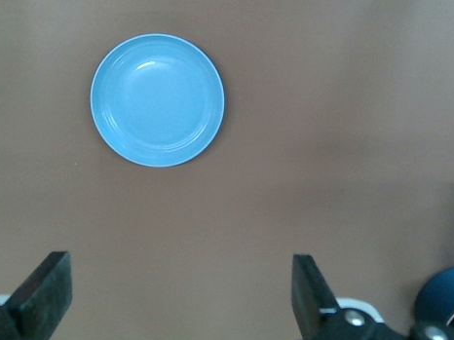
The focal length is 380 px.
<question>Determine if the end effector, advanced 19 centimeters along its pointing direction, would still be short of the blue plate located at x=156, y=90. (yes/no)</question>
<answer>Yes</answer>
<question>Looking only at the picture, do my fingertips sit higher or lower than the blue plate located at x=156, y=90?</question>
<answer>The fingertips are lower in the picture.</answer>
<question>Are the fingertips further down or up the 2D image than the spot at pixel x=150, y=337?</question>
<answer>In the 2D image, the fingertips appear further up.</answer>
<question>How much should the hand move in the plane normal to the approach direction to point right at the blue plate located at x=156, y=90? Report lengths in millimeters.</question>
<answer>You'd move 67 millimeters left and 66 millimeters up.</answer>
